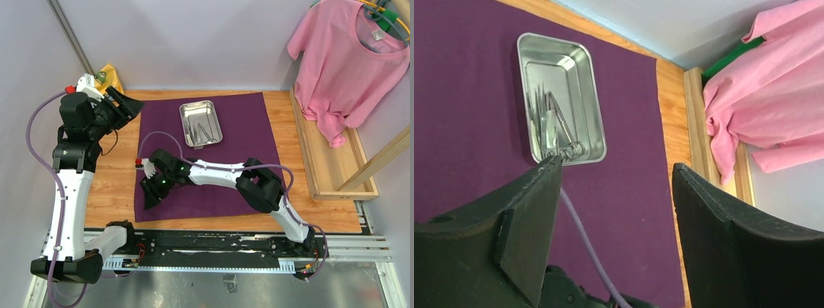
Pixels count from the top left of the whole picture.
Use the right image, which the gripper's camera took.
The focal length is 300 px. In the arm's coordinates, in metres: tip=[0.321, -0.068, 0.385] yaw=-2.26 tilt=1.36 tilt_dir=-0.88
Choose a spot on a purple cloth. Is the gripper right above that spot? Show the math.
Purple cloth: pixel (442, 93)
Going straight down, the gripper lands at: (440, 219)
Gap right in the picture: about -0.039 m
Gap up in the picture: about 0.179 m
Picture right, in the arm's axes = (cos(yaw), sin(yaw)) = (cos(-2.26), sin(-2.26)) = (-0.636, -0.772)
Picture up, in the arm's axes = (-sin(yaw), cos(yaw)) = (0.772, -0.636)
Move = gap right * picture right + gap up * picture up = -0.039 * (-0.636, -0.772) + 0.179 * (0.772, -0.636) = (0.163, -0.084) m
Goal = tip + move = (0.321, -0.068) + (0.163, -0.084) = (0.484, -0.152) m
Length of the move = sqrt(0.163^2 + (-0.084)^2) = 0.183 m
Lined up (within 0.02 m)? 0.183 >= 0.02, so no
